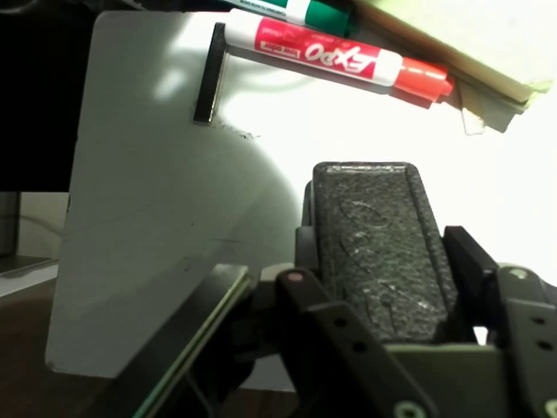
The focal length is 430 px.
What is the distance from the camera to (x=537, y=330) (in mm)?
89

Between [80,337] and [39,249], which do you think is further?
[39,249]

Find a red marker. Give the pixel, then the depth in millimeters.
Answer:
[338,55], 214 millimeters

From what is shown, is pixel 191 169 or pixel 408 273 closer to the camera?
pixel 408 273

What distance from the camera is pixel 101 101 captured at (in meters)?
0.251

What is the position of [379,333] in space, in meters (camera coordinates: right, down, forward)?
(0.031, 0.039, 0.130)

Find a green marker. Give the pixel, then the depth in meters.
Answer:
(328, 17), 0.213 meters

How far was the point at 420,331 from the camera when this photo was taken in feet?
0.423

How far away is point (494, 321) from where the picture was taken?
0.107 metres

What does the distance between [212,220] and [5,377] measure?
480 millimetres

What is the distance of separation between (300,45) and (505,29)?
0.318 feet

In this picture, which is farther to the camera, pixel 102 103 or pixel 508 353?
pixel 102 103

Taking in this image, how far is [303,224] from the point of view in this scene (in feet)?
0.649

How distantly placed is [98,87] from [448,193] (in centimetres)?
20.3

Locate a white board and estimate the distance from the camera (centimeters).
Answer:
(141, 250), 23.4 centimeters

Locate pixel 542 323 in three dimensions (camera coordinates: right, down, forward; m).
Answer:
(0.059, 0.026, 0.092)

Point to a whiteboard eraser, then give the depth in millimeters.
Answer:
[370, 209], 165 millimeters

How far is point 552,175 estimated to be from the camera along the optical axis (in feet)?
0.665

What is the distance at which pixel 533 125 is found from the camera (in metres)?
0.208

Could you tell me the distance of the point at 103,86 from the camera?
0.252m

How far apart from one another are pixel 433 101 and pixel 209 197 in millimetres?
128
